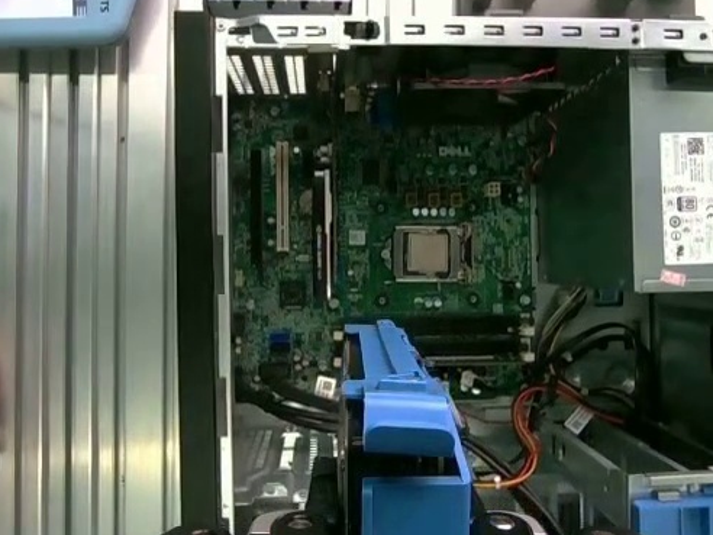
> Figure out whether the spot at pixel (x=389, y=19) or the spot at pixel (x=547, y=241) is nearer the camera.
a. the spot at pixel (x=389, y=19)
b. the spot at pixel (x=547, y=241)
a. the spot at pixel (x=389, y=19)
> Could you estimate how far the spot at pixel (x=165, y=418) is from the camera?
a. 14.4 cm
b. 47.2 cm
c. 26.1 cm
b. 47.2 cm
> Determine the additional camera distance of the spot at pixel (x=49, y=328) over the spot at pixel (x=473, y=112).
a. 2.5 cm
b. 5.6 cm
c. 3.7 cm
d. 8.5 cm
d. 8.5 cm
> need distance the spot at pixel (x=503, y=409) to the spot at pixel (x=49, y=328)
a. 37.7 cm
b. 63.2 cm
a. 37.7 cm
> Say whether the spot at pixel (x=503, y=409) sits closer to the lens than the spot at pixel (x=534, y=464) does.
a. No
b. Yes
a. No
